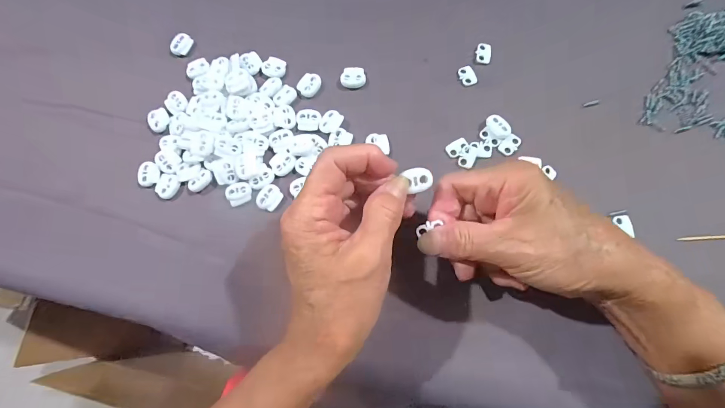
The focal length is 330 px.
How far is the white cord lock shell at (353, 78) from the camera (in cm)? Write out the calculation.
Edge pixels: (339, 78), (366, 78)
Physical size: about 2.4 cm
Size in the image = 366 - 339 = 27 px
Depth = focal length * physical size / size in the image = 330 * 2.4 / 27 = 29.3 cm
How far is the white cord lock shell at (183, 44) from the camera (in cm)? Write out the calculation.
Edge pixels: (187, 34), (175, 55)
Physical size: about 2.4 cm
Size in the image = sqrt((187 - 175)^2 + (55 - 34)^2) = 24 px
Depth = focal length * physical size / size in the image = 330 * 2.4 / 24 = 33.0 cm
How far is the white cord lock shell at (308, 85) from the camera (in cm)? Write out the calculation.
Edge pixels: (296, 85), (321, 85)
Physical size: about 2.2 cm
Size in the image = 321 - 296 = 25 px
Depth = focal length * physical size / size in the image = 330 * 2.2 / 25 = 29.0 cm
